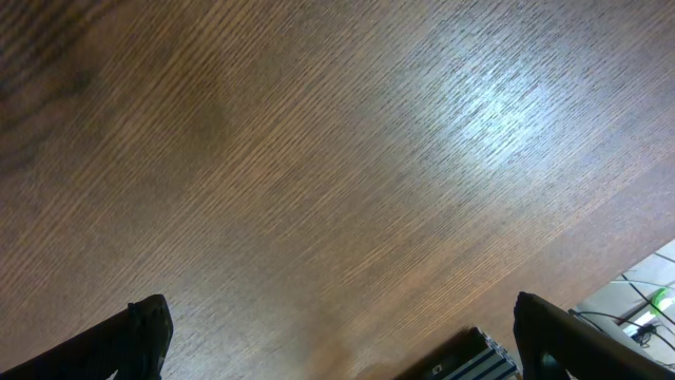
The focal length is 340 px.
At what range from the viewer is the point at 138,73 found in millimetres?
156

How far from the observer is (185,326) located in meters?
0.236

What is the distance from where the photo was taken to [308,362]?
0.912 feet

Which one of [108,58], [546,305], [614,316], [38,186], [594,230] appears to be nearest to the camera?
[546,305]

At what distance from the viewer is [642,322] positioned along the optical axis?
3.507 ft

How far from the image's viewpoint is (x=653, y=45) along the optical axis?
0.629 ft

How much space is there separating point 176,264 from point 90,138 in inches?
3.41

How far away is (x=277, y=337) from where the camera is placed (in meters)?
0.257

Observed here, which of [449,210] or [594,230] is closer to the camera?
[449,210]

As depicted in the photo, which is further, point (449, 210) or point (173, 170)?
point (449, 210)

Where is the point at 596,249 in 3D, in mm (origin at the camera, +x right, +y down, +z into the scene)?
(209, 48, 270)

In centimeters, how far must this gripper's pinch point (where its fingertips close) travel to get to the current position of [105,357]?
5.4

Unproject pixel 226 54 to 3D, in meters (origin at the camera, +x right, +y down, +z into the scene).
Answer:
(-0.050, -0.062, 0.158)

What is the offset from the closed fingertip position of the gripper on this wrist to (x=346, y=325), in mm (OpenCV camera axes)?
(9, 71, 169)

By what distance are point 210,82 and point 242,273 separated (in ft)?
0.397

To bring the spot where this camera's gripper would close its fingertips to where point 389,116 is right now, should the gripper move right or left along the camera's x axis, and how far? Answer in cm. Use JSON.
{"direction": "right", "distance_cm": 3.0}

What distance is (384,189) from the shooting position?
0.683ft

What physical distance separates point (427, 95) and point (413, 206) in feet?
0.230

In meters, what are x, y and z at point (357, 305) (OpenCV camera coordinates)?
(0.017, 0.087, 0.254)

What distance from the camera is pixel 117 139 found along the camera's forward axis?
0.169 meters

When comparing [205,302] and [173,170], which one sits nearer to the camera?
[173,170]

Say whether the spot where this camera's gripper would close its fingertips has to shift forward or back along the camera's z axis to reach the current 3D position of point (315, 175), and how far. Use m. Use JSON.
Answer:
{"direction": "forward", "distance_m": 0.102}

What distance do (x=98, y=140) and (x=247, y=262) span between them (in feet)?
0.348

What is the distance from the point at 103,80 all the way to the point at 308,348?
22.6cm

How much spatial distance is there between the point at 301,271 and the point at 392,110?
0.120 m

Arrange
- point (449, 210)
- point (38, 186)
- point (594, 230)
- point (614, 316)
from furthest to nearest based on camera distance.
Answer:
point (614, 316), point (594, 230), point (449, 210), point (38, 186)

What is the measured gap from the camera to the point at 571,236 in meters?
0.257
